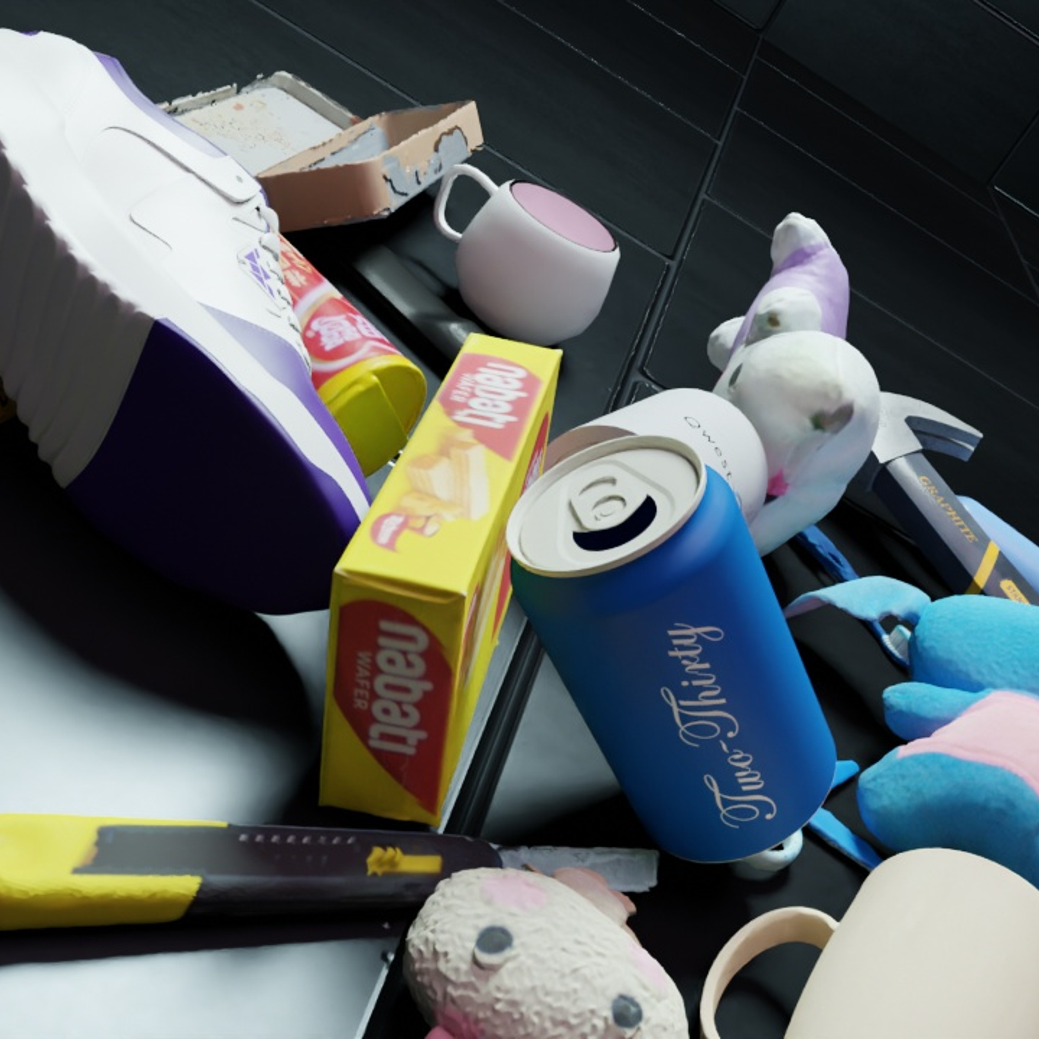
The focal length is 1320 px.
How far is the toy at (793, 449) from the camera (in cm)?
74.0
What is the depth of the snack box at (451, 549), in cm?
48.3
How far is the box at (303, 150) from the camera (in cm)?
78.9
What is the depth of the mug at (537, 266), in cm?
77.4
